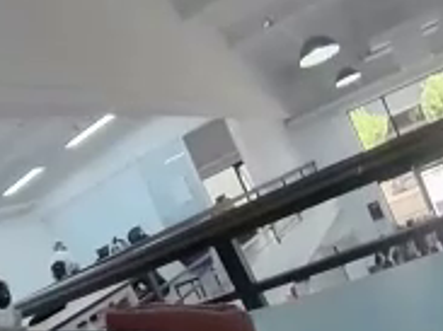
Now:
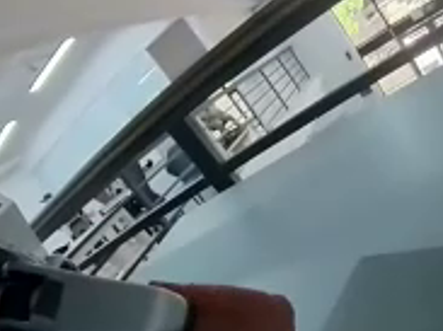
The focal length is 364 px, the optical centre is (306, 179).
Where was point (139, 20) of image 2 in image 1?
[184, 112]
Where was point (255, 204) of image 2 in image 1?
[281, 327]
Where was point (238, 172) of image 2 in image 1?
[266, 295]
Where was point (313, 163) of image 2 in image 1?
[342, 311]
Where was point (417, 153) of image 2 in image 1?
[427, 328]
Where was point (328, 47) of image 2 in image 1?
hidden
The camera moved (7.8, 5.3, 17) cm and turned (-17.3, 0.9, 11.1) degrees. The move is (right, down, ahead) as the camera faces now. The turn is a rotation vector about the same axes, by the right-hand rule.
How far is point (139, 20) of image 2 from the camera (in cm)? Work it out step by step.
Match in image 1: (184, 112)
Lens distortion: too large to triangulate
Depth ≈ 366.2 cm
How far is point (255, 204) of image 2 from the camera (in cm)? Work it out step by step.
Match in image 1: (281, 327)
Lens distortion: too large to triangulate
Depth ≈ 58.7 cm
